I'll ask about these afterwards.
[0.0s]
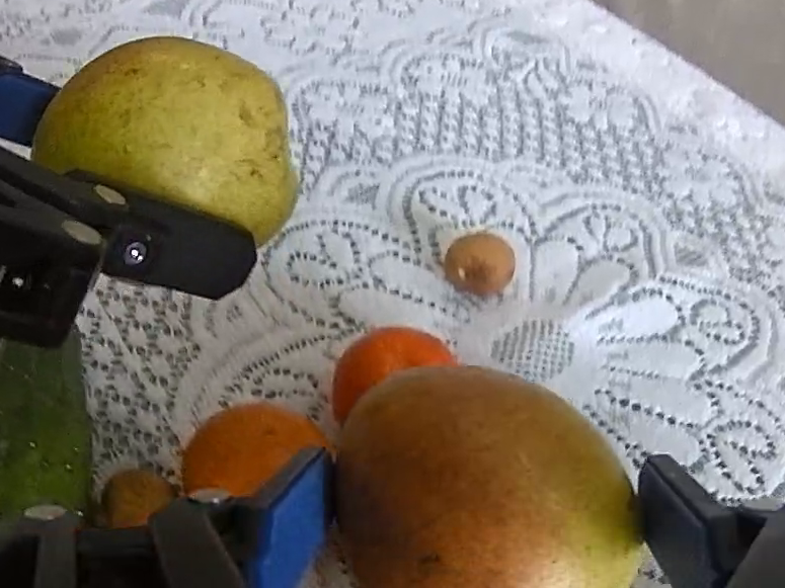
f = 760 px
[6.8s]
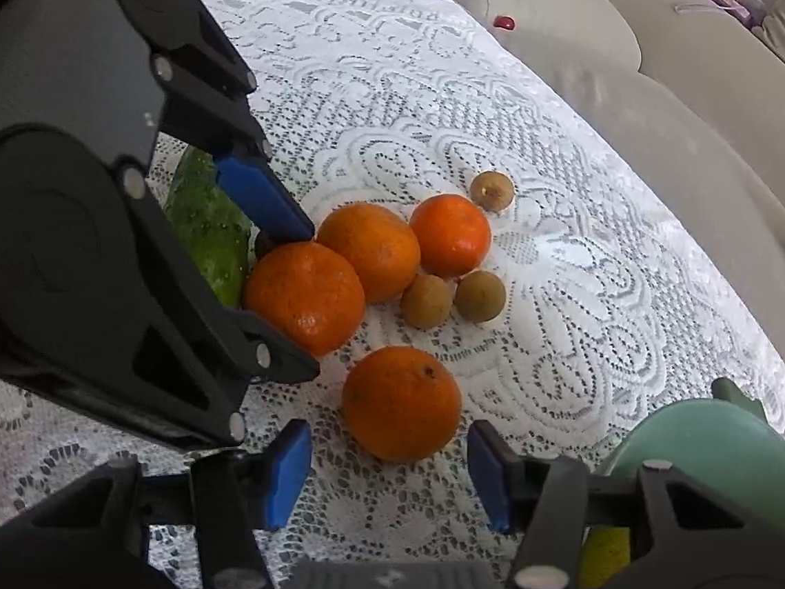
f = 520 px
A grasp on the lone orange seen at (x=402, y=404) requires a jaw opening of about 43 millimeters.
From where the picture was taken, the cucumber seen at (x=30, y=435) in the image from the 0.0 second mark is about 188 millimeters away.
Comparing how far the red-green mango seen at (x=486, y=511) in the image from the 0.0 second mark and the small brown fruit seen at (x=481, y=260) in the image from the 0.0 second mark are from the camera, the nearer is the red-green mango.
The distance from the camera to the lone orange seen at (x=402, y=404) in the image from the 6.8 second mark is 180 millimeters.
